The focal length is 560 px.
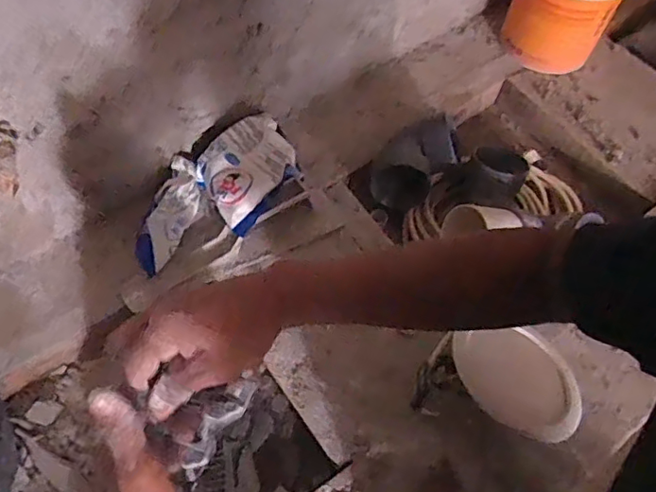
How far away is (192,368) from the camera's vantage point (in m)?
0.38

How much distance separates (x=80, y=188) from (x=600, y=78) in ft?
2.63

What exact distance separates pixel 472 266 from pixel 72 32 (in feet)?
1.41

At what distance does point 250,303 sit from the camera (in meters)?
0.39

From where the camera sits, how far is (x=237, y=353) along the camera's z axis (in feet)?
1.26

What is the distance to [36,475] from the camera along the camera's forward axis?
0.62 metres

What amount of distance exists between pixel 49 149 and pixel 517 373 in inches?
22.14

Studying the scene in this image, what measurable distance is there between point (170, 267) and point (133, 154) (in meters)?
0.14

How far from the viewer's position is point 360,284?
0.42 meters

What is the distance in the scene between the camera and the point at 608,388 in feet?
2.11

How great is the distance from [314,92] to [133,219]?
0.31 metres

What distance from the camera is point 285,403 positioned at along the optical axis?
26.61 inches

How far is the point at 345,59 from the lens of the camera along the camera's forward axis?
0.81 m

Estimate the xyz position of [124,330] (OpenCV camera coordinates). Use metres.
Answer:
(-0.134, 0.056, 0.371)

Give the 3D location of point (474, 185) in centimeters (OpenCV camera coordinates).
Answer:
(19.9, -8.2, 76.5)

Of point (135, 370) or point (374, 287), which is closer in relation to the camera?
point (135, 370)

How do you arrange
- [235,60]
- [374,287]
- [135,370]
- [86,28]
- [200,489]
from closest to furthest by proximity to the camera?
[135,370], [374,287], [86,28], [200,489], [235,60]

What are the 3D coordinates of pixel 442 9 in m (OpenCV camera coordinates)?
(0.180, -0.369, 0.881)

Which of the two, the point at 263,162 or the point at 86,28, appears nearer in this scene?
the point at 86,28

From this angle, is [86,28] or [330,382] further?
[330,382]

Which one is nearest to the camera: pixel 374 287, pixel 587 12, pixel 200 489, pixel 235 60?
pixel 374 287

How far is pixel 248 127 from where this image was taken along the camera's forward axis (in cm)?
71.8

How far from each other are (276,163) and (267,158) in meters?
0.01
